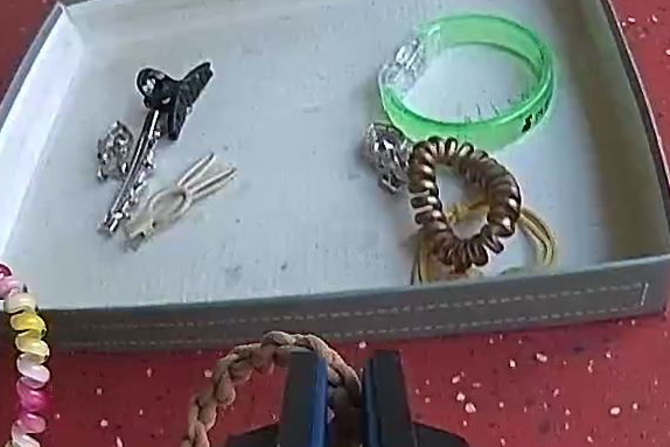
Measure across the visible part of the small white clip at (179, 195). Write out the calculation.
Physical size: about 5.3 cm
Opposite edges: (126, 236), (223, 163)
Apparent size = sqrt((223 - 126)^2 + (236 - 163)^2) = 121 px
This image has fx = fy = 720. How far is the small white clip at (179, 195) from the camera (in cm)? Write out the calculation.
Depth = focal length * physical size / apparent size = 720 * 5.3 / 121 = 31.5 cm
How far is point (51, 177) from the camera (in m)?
0.340
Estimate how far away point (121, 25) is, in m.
0.394
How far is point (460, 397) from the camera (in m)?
0.227
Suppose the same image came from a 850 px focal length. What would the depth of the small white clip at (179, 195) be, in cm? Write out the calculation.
Depth = focal length * physical size / apparent size = 850 * 5.3 / 121 = 37.2 cm
